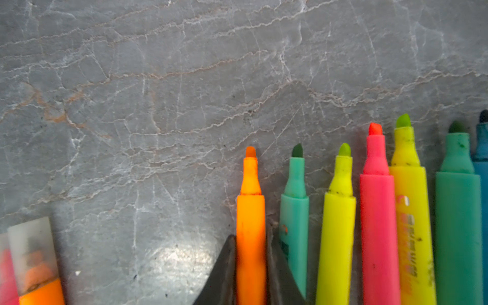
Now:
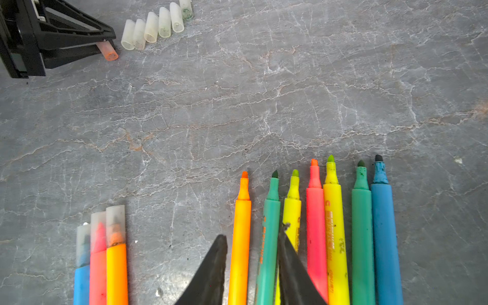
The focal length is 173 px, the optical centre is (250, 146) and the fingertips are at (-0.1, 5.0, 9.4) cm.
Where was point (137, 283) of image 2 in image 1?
out of view
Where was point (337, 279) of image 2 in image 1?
out of view
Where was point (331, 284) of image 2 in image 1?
out of view
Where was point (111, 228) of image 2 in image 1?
[25, 260]
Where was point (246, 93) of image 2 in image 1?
[245, 8]
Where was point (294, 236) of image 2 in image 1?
[346, 260]
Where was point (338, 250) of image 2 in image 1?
[426, 281]
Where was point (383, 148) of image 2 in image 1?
[486, 98]
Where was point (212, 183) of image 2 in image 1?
[196, 171]
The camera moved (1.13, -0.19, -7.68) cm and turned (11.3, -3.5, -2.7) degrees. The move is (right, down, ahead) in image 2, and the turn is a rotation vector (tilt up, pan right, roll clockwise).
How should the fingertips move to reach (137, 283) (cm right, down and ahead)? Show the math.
In image 1: out of view, so can't triangulate
Depth by eye: about 16.3 cm
Right of the camera: about -10.7 cm
Down from the camera: about 12.1 cm
Offset = (right, down, depth) - fingertips = (-10.7, 12.1, 16.3) - (-0.1, 5.0, 9.4) = (-10.6, 7.1, 6.9) cm
Between the fingers? no
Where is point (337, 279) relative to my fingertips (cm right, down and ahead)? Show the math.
In image 1: out of view, so can't triangulate
Depth by eye: about 13.3 cm
Right of the camera: about 6.7 cm
Down from the camera: about 9.6 cm
Offset = (right, down, depth) - fingertips = (6.7, 9.6, 13.3) - (-0.1, 5.0, 9.4) = (6.8, 4.6, 3.9) cm
Between the fingers? no
